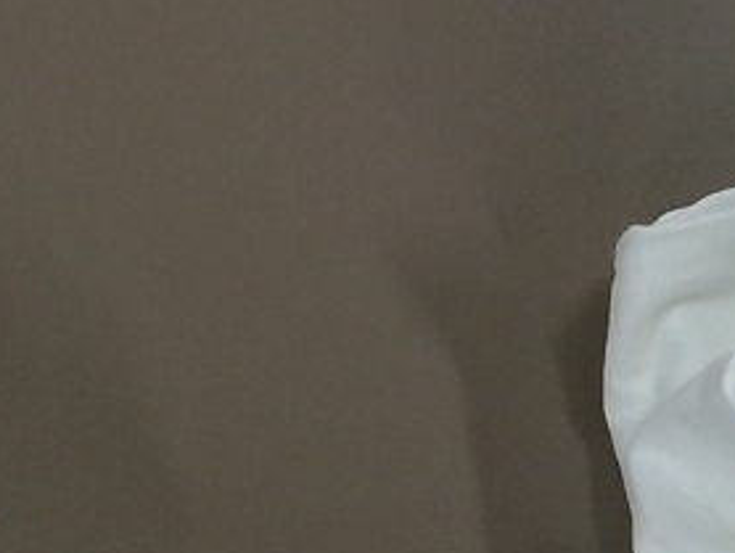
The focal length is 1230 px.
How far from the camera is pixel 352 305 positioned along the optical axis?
0.29 m

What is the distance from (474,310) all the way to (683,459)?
2.24 inches

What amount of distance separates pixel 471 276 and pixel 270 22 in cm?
7.9

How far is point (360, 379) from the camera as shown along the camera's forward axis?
284 millimetres

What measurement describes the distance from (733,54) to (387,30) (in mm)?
87

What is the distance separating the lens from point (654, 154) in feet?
0.97

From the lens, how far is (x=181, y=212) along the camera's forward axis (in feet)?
0.95

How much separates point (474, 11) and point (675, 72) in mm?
52

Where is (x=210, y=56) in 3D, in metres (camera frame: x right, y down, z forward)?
(-0.038, -0.053, 0.295)

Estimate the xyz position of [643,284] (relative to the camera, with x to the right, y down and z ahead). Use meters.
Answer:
(0.064, 0.002, 0.286)

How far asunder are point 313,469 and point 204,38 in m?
0.11

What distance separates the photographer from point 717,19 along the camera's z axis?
30.3 cm

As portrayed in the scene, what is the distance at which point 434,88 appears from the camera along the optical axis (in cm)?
29.6

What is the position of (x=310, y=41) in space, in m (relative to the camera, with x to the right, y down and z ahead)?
(-0.014, -0.057, 0.297)

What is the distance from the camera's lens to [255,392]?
0.928 ft

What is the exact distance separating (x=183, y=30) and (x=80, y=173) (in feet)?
0.14

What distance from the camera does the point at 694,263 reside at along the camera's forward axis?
0.29 metres

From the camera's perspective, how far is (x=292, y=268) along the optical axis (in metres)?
0.29
